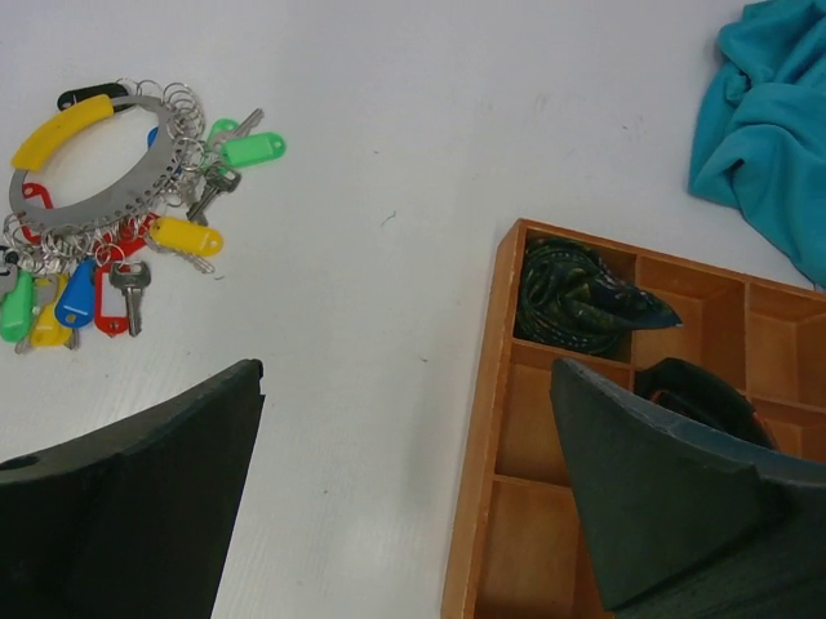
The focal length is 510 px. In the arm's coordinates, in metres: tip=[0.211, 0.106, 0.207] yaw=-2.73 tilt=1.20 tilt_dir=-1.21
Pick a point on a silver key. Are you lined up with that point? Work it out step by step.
Silver key: at (130, 280)
Where the gripper would land, going straight down: (370, 426)
Gap right in the image ≈ -0.164 m
Gap up in the image ≈ 0.092 m
Image right, in the arm's axes = (cos(yaw), sin(yaw)) = (cos(-2.73), sin(-2.73)) = (-0.916, -0.400)
Image up, in the arm's axes = (-sin(yaw), cos(yaw)) = (0.400, -0.916)
Move = gap right · image right + gap up · image up = -0.164 · (-0.916, -0.400) + 0.092 · (0.400, -0.916) = (0.187, -0.019) m
Goal = tip + move = (0.211, 0.106) + (0.187, -0.019) = (0.398, 0.087) m
Distance to move = √(0.187² + (-0.019)²) = 0.188 m
Lined up (within 0.02 m)? 0.188 ≥ 0.02, so no
